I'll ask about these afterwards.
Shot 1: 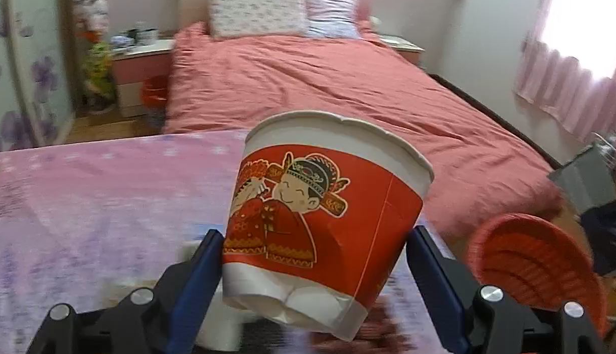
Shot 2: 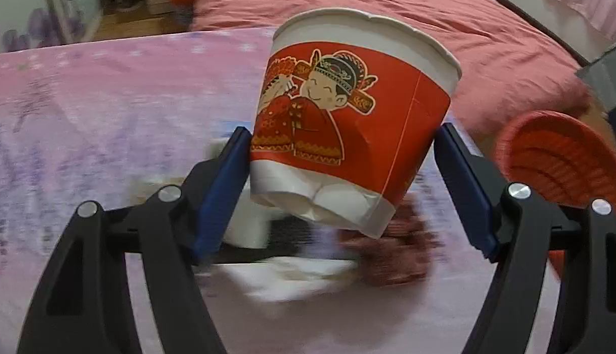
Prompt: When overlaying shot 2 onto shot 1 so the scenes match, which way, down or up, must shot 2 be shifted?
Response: down

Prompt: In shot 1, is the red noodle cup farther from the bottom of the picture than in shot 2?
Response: no

